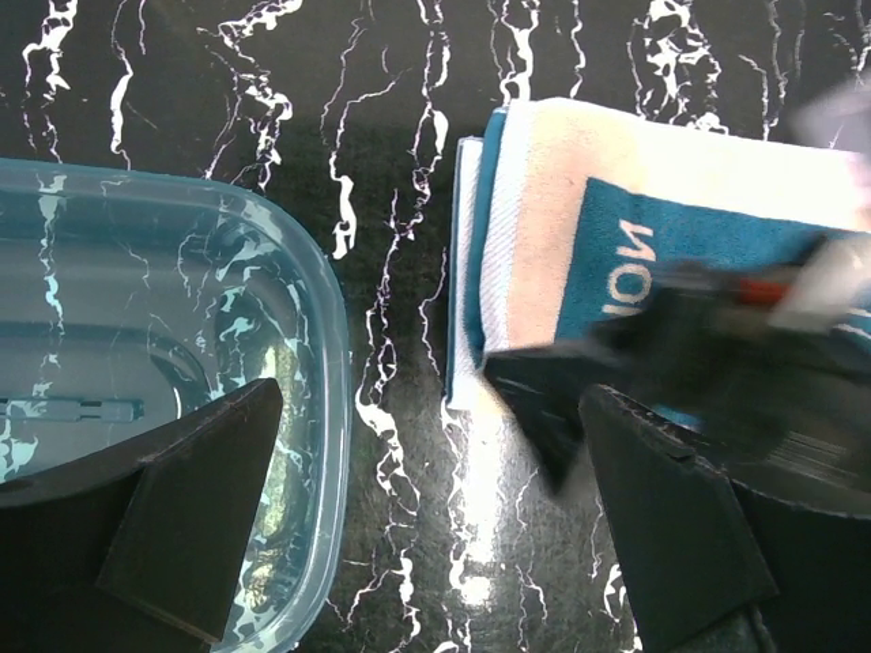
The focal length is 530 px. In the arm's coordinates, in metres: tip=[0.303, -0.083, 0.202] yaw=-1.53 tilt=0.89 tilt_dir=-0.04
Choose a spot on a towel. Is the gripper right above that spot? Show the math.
Towel: at (588, 196)
Going straight down, the gripper lands at: (403, 366)
Offset right in the image ≈ 0.107 m
Offset up in the image ≈ 0.106 m
Image right, in the arm's axes = (cos(yaw), sin(yaw)) = (cos(-1.53), sin(-1.53)) = (0.041, -0.999)
Image up, in the arm's axes = (-sin(yaw), cos(yaw)) = (0.999, 0.041)
Move = offset right · image right + offset up · image up = 0.107 · (0.041, -0.999) + 0.106 · (0.999, 0.041) = (0.110, -0.103) m
Target = tip + move = (0.303, -0.083) + (0.110, -0.103) = (0.413, -0.186) m
Length of the move = √(0.110² + (-0.103)²) = 0.151 m
Lined up (within 0.02 m)? 0.151 ≥ 0.02, so no
